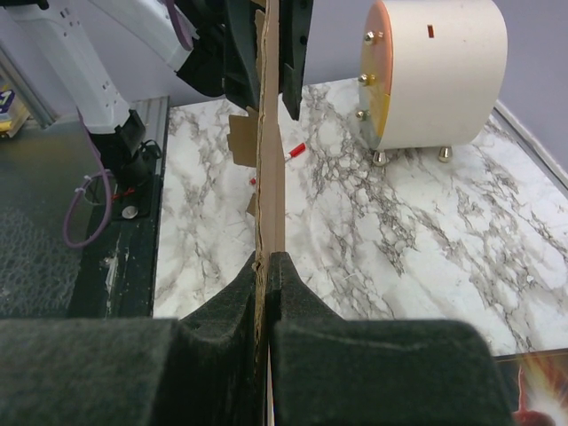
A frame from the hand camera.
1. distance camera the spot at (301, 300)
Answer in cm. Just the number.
9.1
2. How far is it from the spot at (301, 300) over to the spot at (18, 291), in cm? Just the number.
65.2
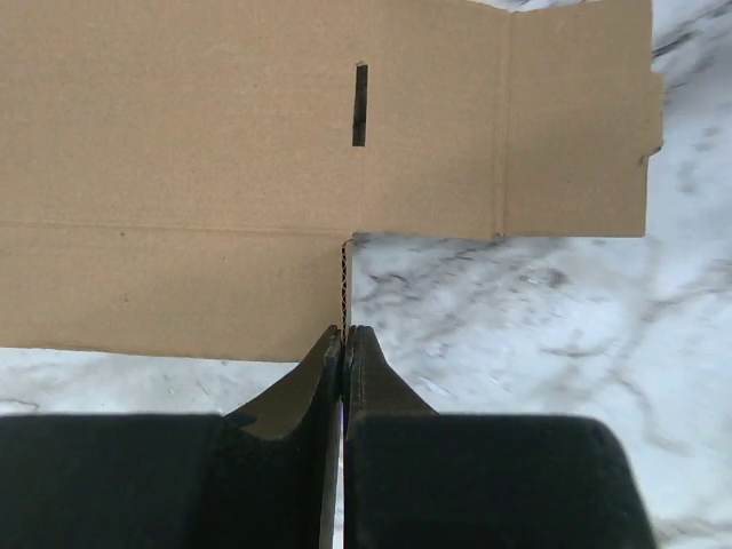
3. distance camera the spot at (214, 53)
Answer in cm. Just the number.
15.8
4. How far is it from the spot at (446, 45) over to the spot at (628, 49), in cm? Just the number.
6.4
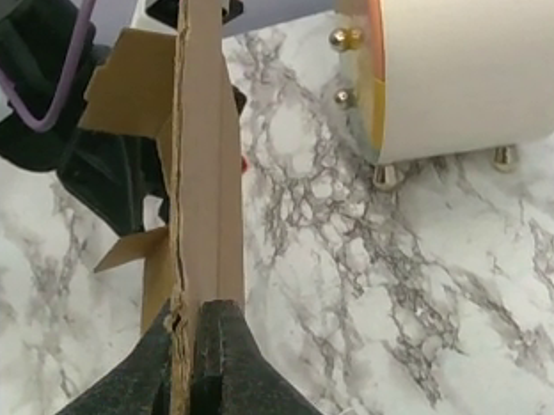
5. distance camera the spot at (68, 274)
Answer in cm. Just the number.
70.8
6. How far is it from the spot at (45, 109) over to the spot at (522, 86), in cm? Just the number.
38.9
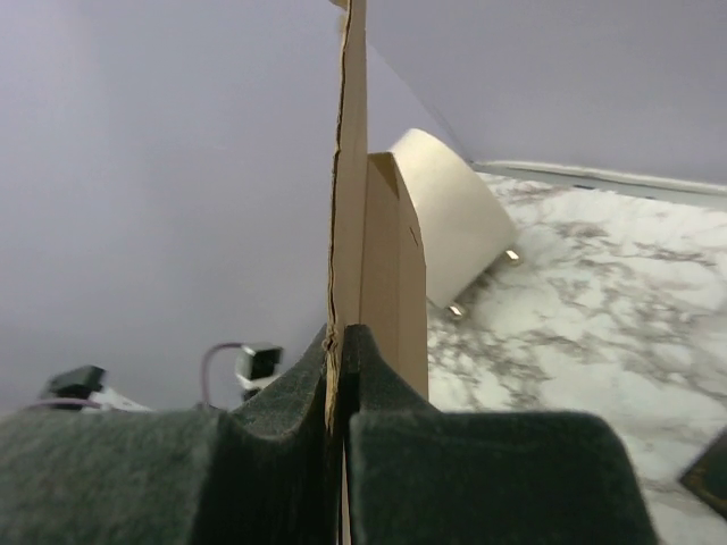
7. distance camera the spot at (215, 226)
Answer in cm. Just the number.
88.7
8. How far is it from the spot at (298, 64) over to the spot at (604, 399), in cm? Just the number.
76.6
